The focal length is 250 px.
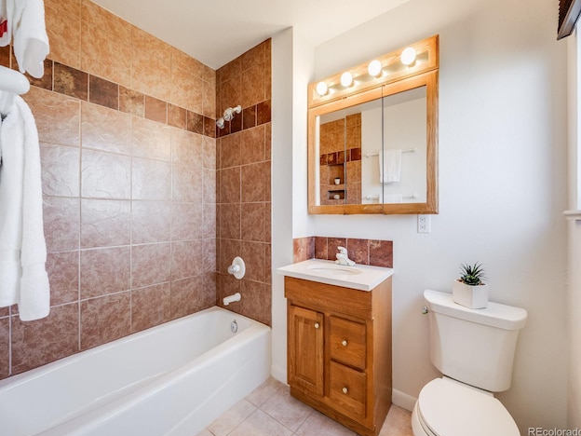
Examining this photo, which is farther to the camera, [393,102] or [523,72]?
[393,102]

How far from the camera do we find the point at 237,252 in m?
2.14

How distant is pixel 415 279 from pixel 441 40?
4.66 ft

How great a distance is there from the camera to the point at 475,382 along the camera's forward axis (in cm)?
120

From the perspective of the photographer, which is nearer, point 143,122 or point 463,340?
point 463,340

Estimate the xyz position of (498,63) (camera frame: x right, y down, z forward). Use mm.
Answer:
(1075, -798, 1287)

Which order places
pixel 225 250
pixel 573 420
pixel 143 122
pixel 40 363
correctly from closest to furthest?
pixel 573 420
pixel 40 363
pixel 143 122
pixel 225 250

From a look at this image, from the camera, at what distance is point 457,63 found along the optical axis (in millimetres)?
1397

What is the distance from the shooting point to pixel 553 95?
3.82ft

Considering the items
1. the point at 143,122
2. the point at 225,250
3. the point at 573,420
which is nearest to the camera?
the point at 573,420

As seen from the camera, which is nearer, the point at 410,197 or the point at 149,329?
the point at 410,197

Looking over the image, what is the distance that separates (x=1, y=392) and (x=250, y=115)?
2.16m

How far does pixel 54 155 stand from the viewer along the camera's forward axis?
143 centimetres

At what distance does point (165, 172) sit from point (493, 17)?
2255 mm

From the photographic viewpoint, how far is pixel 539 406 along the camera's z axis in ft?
3.99

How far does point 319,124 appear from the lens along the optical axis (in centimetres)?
190

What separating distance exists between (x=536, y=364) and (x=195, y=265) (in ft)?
7.38

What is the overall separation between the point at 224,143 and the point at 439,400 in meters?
2.22

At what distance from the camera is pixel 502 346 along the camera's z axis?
1.15 meters

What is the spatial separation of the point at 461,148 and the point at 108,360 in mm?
2497

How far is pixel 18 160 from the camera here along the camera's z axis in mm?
706

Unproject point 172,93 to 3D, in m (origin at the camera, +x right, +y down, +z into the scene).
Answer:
(-0.95, -1.00, 2.00)

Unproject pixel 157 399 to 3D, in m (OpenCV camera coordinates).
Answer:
(-0.64, 0.88, 1.22)
